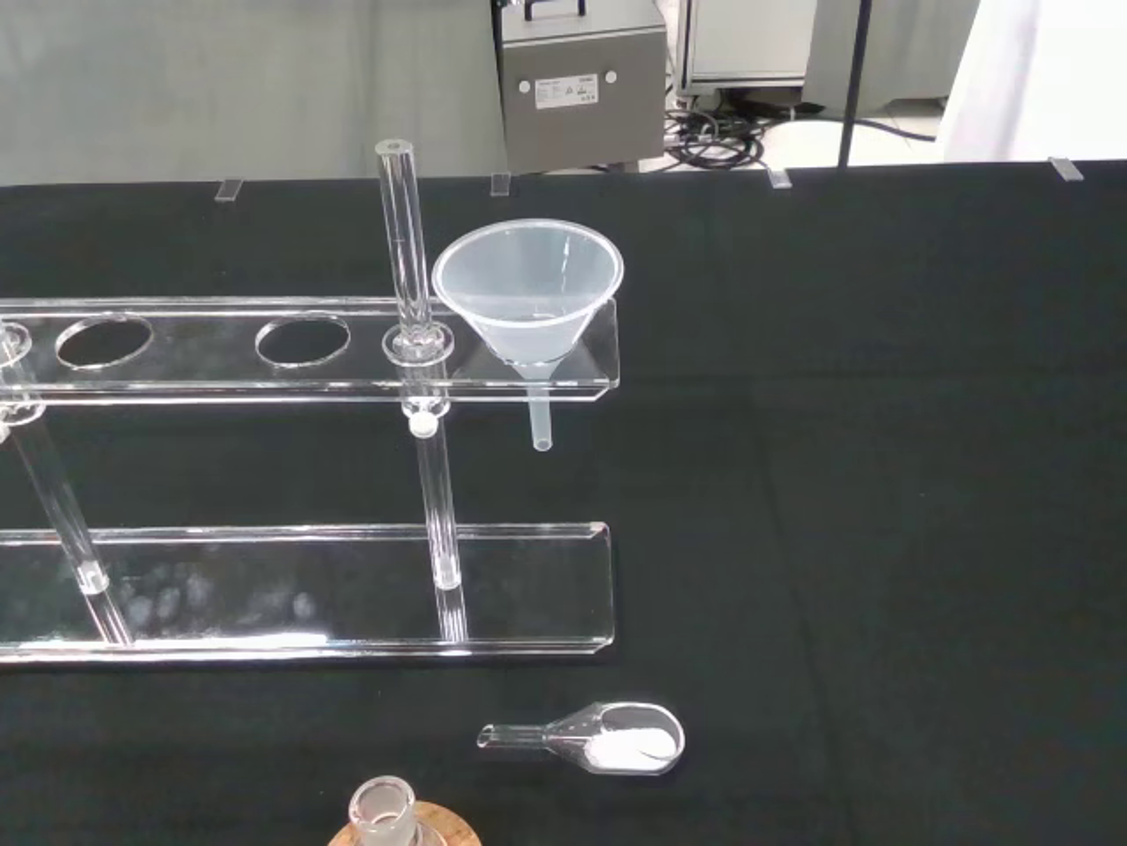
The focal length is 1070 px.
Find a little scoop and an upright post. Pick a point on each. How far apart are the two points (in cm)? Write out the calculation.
Little scoop: at (592, 739), depth ≈ 54.8 cm
Upright post: at (407, 249), depth ≈ 49.3 cm
Gap across the image ≈ 25.5 cm
Depth gap = 54.8 - 49.3 = 5.5 cm
Distance = sqrt(gap across the image^2 + depth gap^2) = sqrt(25.5^2 + 5.5^2) = 26.1 cm
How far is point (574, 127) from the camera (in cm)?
180.7
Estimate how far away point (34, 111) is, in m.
1.668
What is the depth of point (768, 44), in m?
2.155
